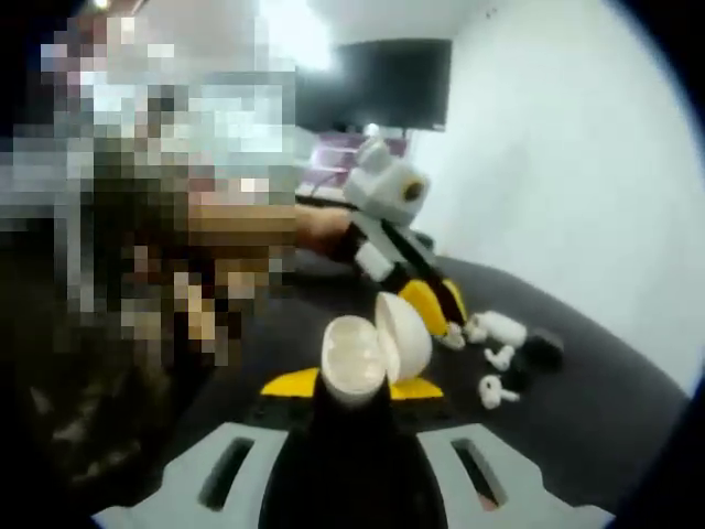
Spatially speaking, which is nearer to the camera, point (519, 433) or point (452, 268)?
point (519, 433)

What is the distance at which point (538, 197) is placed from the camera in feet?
1.79

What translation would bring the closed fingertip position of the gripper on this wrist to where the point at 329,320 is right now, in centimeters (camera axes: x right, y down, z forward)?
(-3.1, -1.0, 6.6)

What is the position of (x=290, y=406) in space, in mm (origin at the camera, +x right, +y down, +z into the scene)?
(-22, 50, 71)

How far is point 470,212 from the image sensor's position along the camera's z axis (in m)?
0.93

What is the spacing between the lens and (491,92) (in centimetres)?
66.7

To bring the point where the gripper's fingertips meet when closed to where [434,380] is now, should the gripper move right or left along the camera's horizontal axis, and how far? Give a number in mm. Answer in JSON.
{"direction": "right", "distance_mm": 43}

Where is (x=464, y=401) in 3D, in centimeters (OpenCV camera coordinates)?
(7.0, 8.4, 11.6)

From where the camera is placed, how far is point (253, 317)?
0.17 meters

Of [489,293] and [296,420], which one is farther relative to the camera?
[489,293]

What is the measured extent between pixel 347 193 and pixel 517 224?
71.2 cm

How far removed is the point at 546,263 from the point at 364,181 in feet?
2.12

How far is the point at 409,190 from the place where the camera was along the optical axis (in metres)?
0.21

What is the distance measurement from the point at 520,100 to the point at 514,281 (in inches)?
26.76

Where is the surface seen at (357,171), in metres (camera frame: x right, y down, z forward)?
(0.005, -0.097, 0.223)

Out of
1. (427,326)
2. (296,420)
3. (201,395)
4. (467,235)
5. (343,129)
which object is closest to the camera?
(296,420)

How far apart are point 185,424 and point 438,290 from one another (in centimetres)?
22.0

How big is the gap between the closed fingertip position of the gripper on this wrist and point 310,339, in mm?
54

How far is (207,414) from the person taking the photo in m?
0.08

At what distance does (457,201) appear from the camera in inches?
40.17

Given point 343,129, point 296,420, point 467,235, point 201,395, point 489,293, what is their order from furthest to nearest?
1. point 467,235
2. point 343,129
3. point 489,293
4. point 201,395
5. point 296,420

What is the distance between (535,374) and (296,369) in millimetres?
200

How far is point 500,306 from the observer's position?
315 millimetres

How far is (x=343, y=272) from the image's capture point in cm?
33.3

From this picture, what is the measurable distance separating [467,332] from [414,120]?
63.6 cm

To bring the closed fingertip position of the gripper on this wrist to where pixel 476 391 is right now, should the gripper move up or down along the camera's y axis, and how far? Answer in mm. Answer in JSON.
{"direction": "down", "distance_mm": 29}

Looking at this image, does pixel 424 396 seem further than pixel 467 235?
No
